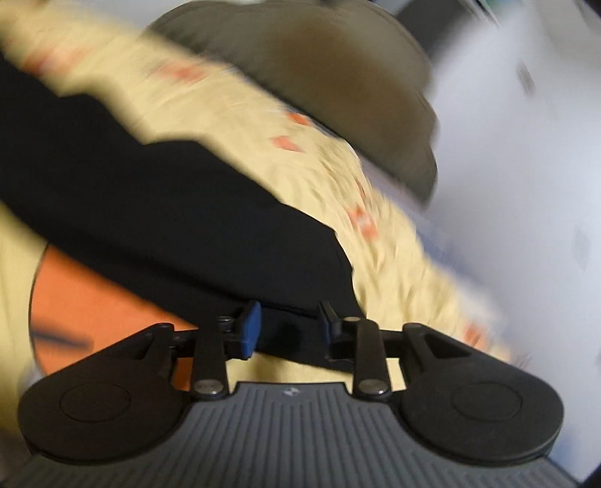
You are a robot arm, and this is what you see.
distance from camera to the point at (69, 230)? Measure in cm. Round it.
11

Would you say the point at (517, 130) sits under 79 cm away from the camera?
no

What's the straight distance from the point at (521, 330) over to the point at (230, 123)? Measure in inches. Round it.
71

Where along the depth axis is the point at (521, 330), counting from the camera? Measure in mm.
1179

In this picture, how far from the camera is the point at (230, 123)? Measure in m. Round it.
0.39

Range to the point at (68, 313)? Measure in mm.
86

